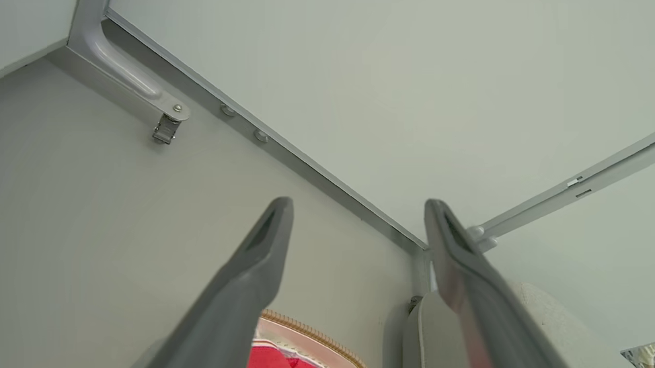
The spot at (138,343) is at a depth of 44.2 centimetres.
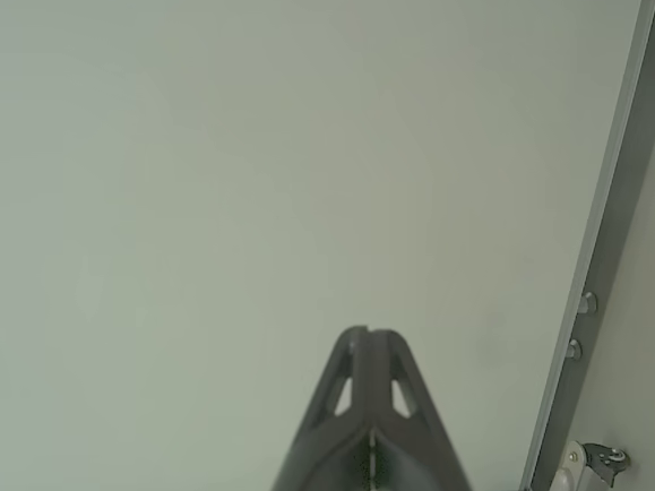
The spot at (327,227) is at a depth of 72.4 centimetres.
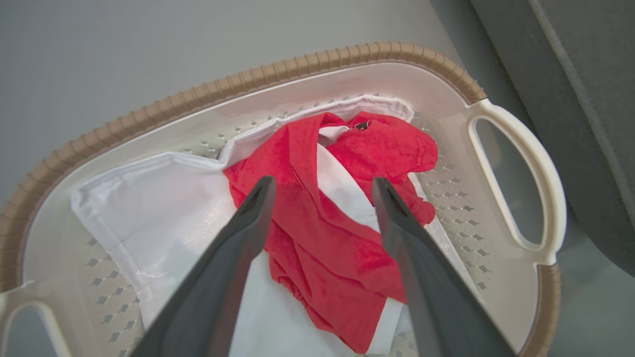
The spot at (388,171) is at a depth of 17.4 centimetres.
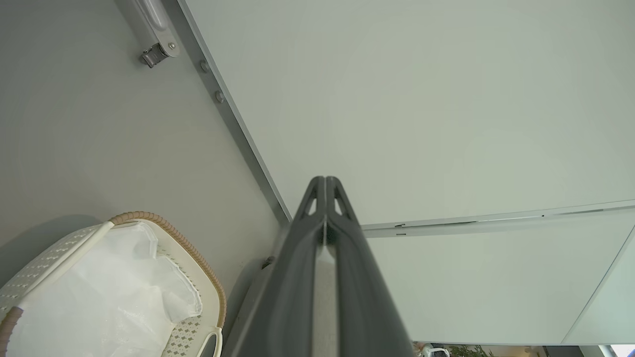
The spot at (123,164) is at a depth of 45.9 centimetres.
